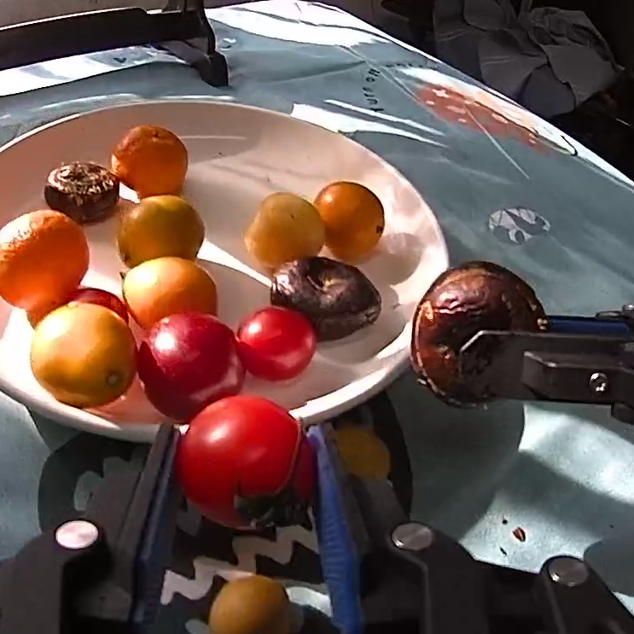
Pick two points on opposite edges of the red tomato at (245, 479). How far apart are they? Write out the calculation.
Real size ≈ 2.9 cm
Edges: (240, 395), (249, 526)
Apparent size = √((249 - 240)² + (526 - 395)²) = 131 px
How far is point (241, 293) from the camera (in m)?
0.25
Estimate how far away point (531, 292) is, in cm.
13.4
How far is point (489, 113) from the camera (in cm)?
44.6
